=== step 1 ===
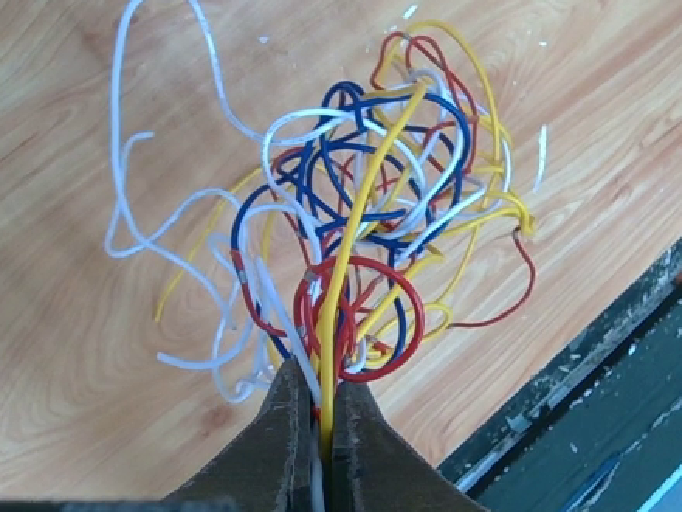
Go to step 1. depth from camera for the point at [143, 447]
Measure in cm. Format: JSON {"answer_cm": 28.2}
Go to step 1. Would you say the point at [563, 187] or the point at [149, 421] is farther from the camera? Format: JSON {"answer": "point at [563, 187]"}
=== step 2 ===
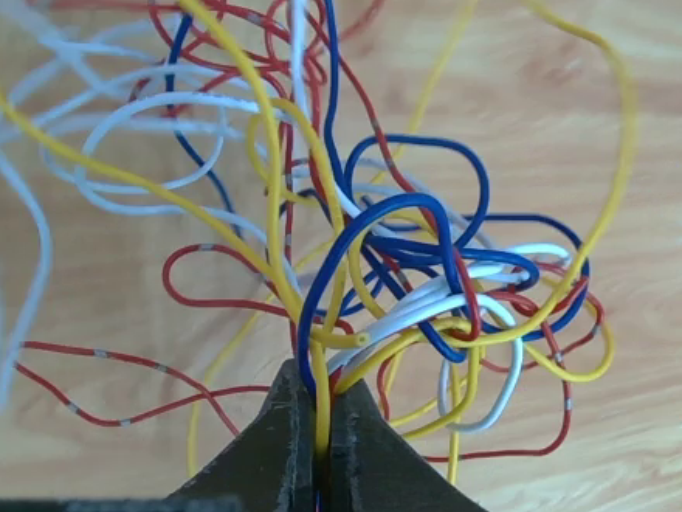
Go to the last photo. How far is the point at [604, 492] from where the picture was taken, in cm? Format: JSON {"answer_cm": 33.4}
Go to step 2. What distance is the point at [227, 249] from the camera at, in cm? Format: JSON {"answer_cm": 19.8}
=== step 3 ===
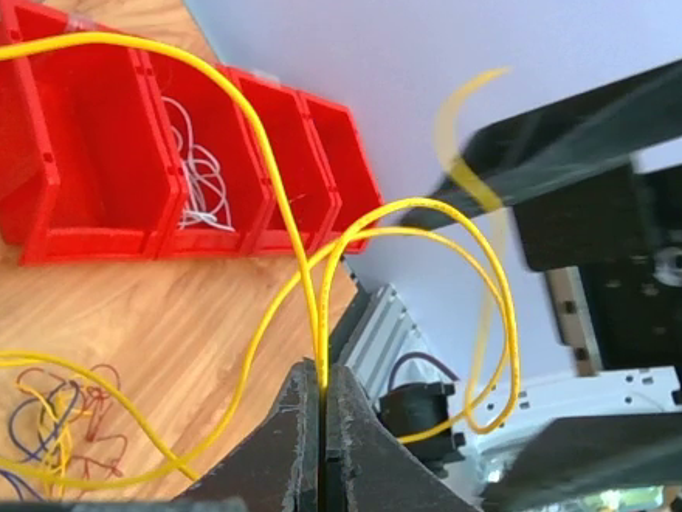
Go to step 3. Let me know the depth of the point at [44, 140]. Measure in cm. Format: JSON {"answer_cm": 43.6}
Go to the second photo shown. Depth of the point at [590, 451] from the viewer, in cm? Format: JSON {"answer_cm": 31.8}
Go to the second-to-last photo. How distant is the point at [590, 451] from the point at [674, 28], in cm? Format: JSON {"answer_cm": 19.1}
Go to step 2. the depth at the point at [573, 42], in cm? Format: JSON {"answer_cm": 25.2}
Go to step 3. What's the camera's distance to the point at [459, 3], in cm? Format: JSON {"answer_cm": 77.6}
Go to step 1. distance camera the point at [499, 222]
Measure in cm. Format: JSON {"answer_cm": 34.9}
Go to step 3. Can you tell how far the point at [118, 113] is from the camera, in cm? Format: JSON {"answer_cm": 55.6}
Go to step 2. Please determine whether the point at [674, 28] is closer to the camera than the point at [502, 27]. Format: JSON {"answer": false}
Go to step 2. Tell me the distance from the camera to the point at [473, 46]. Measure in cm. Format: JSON {"answer_cm": 23.0}
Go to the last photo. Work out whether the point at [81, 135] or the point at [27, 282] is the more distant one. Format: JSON {"answer": "point at [81, 135]"}
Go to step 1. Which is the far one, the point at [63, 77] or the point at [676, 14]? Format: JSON {"answer": "point at [676, 14]"}
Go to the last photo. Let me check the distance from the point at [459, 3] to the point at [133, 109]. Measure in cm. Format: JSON {"answer_cm": 41.3}
